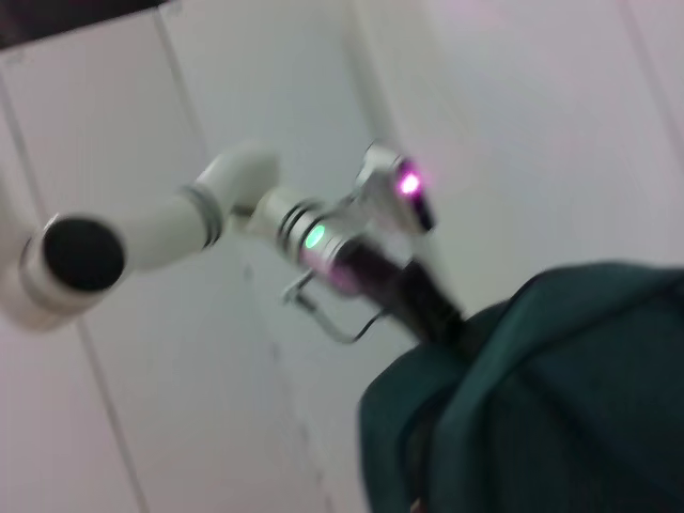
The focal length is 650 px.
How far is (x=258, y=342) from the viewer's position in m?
1.48

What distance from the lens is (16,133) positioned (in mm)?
1482

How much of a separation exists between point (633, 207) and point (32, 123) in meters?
1.30

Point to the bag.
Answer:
[556,397]

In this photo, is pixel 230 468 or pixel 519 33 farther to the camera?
pixel 230 468

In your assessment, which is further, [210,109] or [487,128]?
[210,109]

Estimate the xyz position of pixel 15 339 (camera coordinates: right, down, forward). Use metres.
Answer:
(-0.728, 0.175, 1.426)

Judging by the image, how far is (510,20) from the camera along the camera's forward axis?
0.86 metres

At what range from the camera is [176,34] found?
1487 mm

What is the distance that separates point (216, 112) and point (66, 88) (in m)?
0.35

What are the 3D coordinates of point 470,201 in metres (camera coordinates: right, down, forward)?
(0.212, -0.101, 1.130)

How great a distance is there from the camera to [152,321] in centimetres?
146.4

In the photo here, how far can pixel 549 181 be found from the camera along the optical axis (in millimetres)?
894

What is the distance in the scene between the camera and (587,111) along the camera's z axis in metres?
0.78

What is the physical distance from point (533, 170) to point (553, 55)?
0.17m

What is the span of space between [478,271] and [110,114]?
0.91 meters

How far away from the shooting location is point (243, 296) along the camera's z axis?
148.8cm

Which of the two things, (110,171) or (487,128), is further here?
(110,171)
